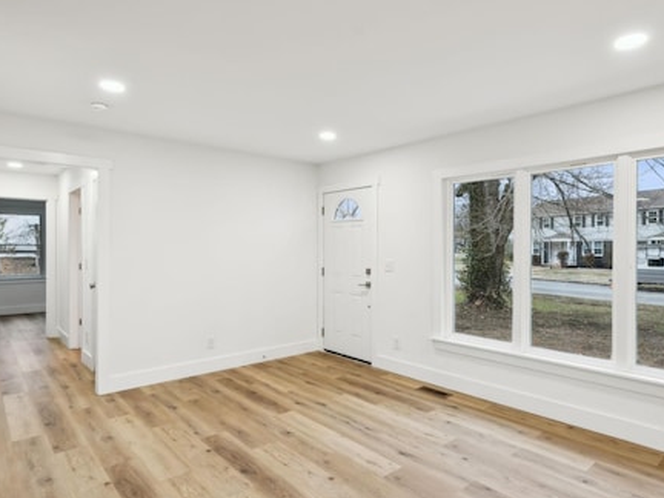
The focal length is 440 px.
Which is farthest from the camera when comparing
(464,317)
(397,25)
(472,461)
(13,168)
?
(13,168)

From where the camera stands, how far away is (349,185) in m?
5.33

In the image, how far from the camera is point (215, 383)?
447 cm

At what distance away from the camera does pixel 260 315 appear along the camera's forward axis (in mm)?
5305

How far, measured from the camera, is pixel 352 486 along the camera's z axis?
2.50m

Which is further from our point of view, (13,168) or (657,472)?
(13,168)

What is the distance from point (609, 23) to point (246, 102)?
2.41 metres

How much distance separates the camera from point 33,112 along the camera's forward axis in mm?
3867

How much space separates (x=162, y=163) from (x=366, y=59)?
2737 mm

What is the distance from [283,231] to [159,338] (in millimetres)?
1884

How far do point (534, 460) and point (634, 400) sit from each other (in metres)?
0.89

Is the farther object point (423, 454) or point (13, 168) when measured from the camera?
point (13, 168)

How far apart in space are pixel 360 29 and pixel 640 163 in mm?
2244

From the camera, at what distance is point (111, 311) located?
430cm

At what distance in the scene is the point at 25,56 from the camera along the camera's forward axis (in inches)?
109

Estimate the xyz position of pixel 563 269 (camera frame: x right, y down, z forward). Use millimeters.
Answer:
(1913, 173, 3513)

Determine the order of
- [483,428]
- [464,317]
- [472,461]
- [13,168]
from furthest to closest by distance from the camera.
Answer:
[13,168], [464,317], [483,428], [472,461]

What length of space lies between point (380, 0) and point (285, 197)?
11.9 ft

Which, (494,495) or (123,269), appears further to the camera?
(123,269)

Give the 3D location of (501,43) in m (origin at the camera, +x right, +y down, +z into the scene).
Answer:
(0.94, -1.13, 2.42)

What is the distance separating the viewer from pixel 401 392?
4106 mm

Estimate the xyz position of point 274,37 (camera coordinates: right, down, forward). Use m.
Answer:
(-0.30, -1.13, 2.44)

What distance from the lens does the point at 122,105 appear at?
3598mm
